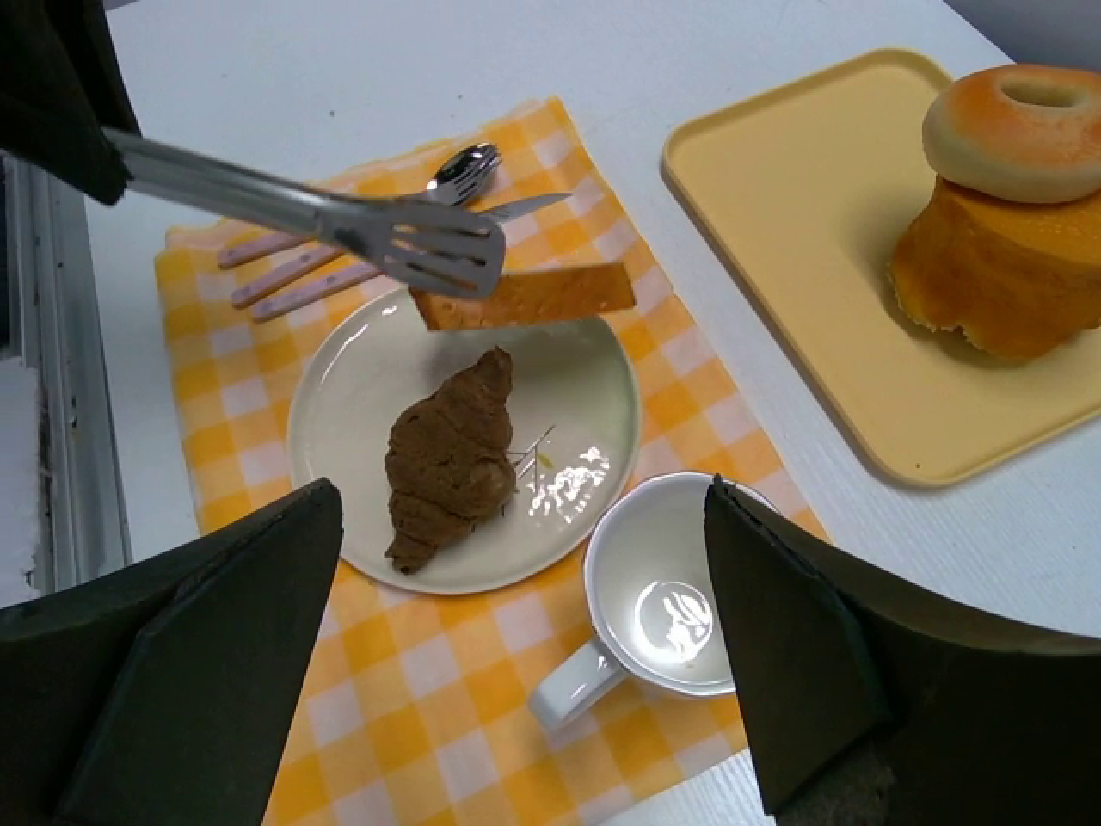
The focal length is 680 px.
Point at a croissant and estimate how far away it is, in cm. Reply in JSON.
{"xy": [451, 455], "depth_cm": 33.9}
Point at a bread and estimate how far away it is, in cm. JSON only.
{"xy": [525, 298], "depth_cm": 32.8}
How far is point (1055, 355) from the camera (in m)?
0.396
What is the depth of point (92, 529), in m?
0.413
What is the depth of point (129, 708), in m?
0.073
